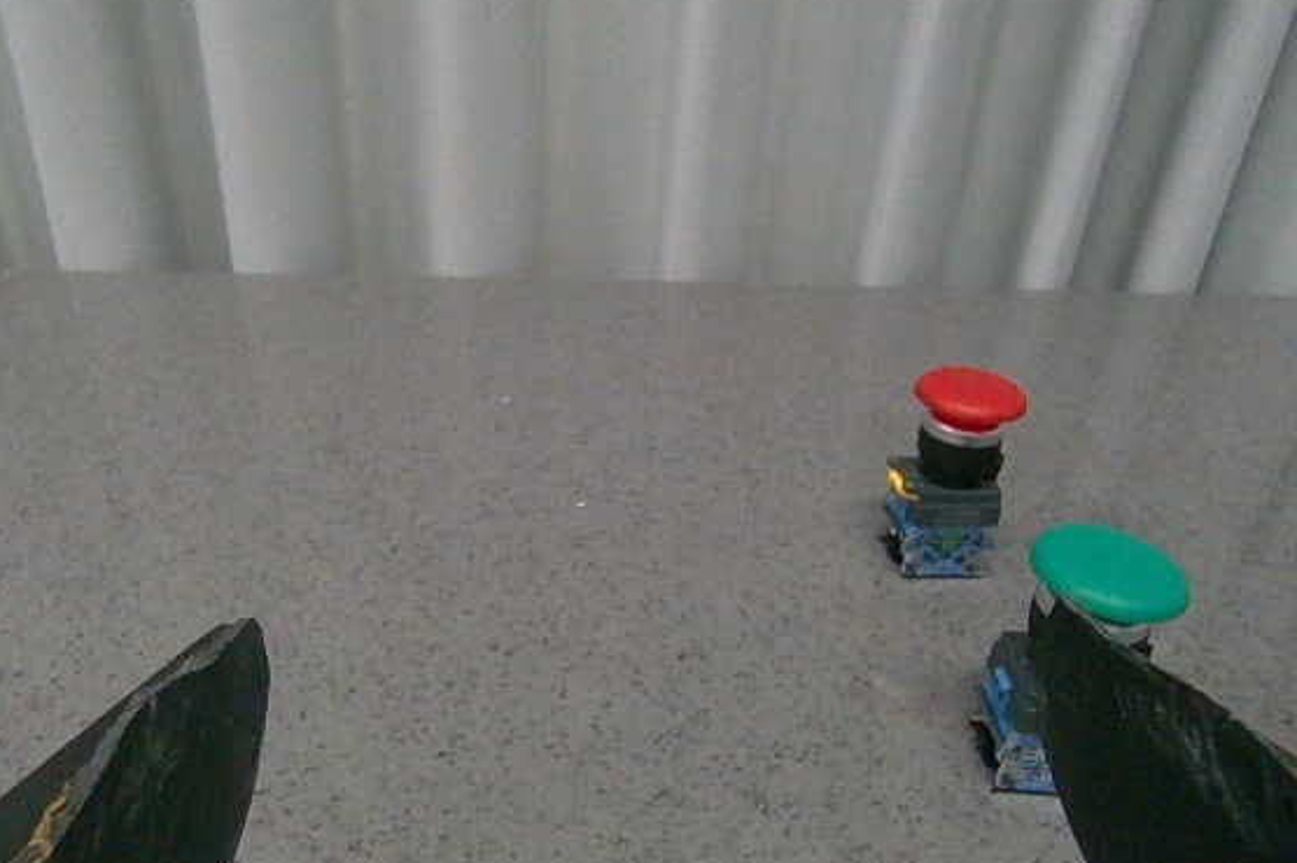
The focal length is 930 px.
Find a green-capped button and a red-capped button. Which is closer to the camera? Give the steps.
Green-capped button: pixel (1106, 570), depth ≈ 24.4 cm
Red-capped button: pixel (966, 397), depth ≈ 33.1 cm
Compare the depths: 24.4 < 33.1
Answer: green-capped button
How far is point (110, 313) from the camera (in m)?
0.601
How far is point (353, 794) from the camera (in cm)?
27.1
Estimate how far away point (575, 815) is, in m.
0.266
